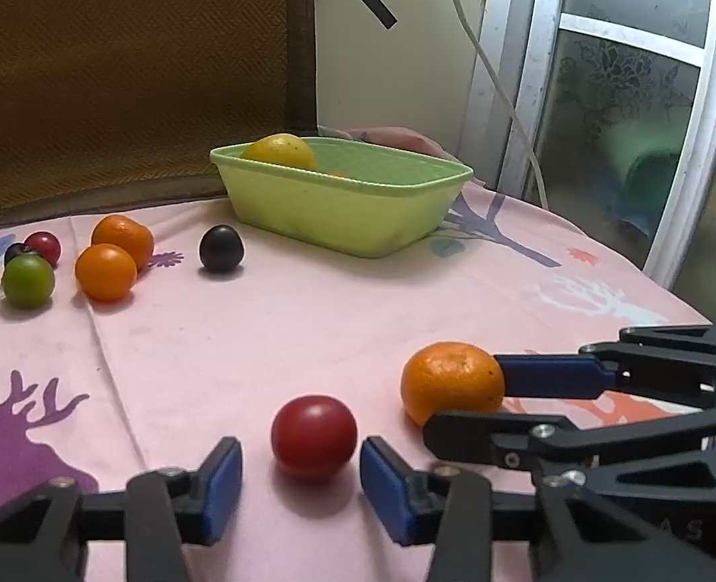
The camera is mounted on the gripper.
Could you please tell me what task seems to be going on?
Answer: Picking up small round fruits.
Distance of the dark plum near 221,250 from the lens?
Answer: About 282 mm.
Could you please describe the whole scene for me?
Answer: Several small round fruits or fruit-like objects in red, orange, green and black sit on a pink patterned tablecloth, with a light green basket towards the back. Two dark grippers reach in from the bottom and right edges, one around a red round object and the other by an orange one. Behind the table are a brown woven panel, a pale wall and a framed glass door or window.
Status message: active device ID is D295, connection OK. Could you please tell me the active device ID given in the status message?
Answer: The active device ID is D295.
In this picture, how far from the camera is the pink cloth near 230,342?
Answer: About 226 mm.
which of the point at 557,253 and the red plum near 313,437 does the camera see from farther away
Answer: The point at 557,253.
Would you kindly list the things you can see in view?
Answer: I can see red, orange, green and black round fruit-like objects, a green basket holding a yellow fruit, a pink patterned cloth, two grippers, a brown woven panel, a cable and a framed glass panel.
What's the z-distance of the green plum near 27,281 from the camera?
Answer: About 216 mm.
